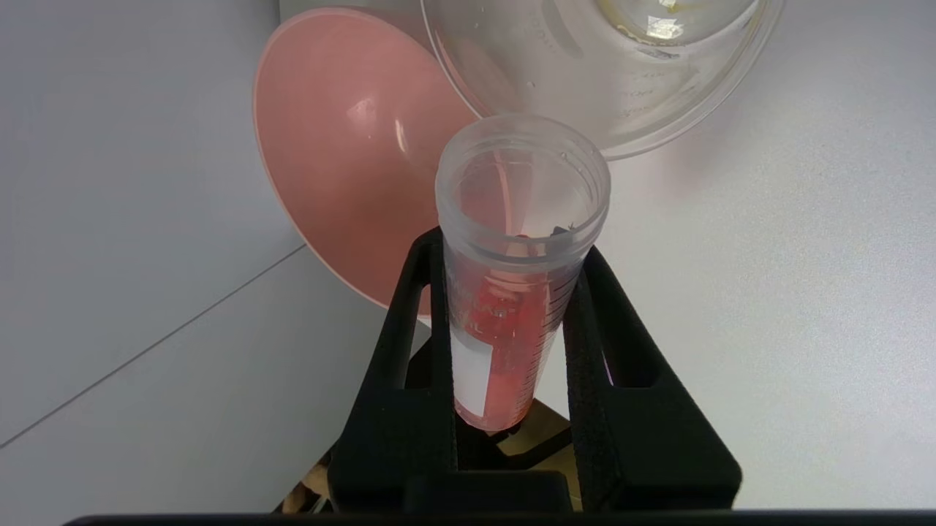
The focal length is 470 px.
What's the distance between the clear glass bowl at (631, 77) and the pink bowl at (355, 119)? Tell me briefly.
~14.9 centimeters
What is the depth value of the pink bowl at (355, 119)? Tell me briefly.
Depth: 26.8 centimeters.
